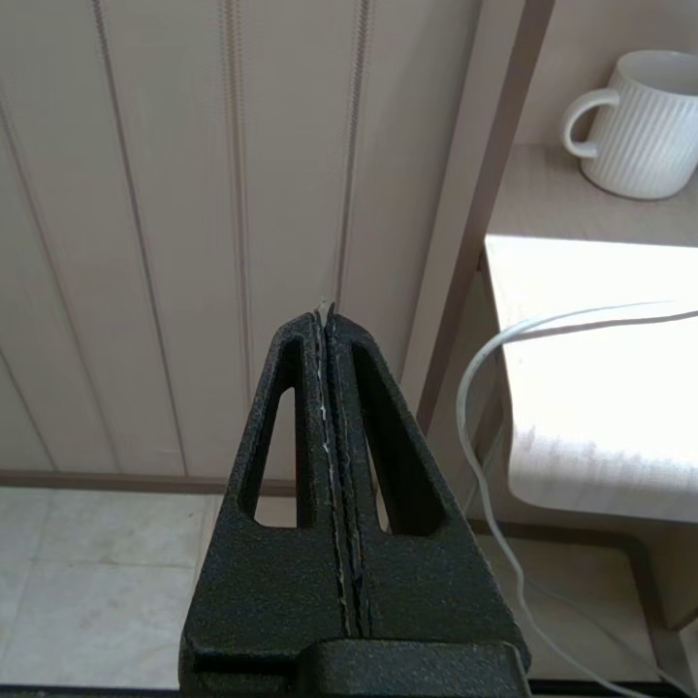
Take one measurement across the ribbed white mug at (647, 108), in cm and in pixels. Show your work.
Real size ~ 12.6 cm
Edge pixels: (604, 189), (677, 52)
Size in pixels = sqrt((677 - 604)**2 + (189 - 52)**2) = 155 px
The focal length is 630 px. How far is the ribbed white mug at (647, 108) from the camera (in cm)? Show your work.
Distance = focal length * real size / size in pixels = 630 * 12.6 / 155 = 51.2 cm
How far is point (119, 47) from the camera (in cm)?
60.3
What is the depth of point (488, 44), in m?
0.488
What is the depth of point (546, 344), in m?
0.439
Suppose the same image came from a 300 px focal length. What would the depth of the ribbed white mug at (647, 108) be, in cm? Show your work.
Distance = focal length * real size / size in pixels = 300 * 12.6 / 155 = 24.4 cm
